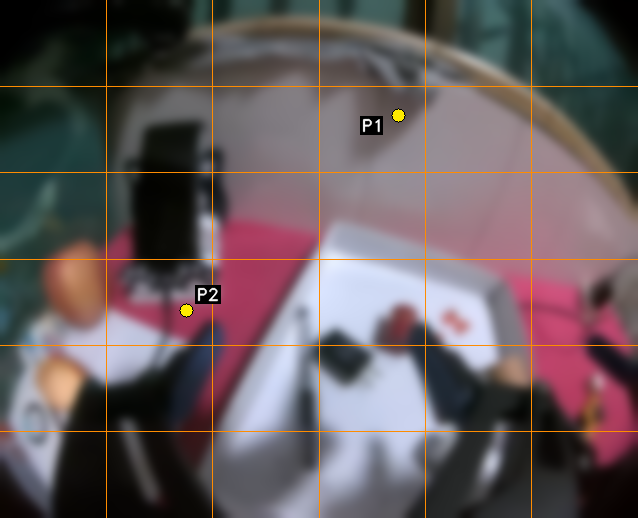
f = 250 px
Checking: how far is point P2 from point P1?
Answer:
Roughly 306 mm
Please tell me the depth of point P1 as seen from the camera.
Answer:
Roughly 230 mm
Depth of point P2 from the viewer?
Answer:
Roughly 216 mm
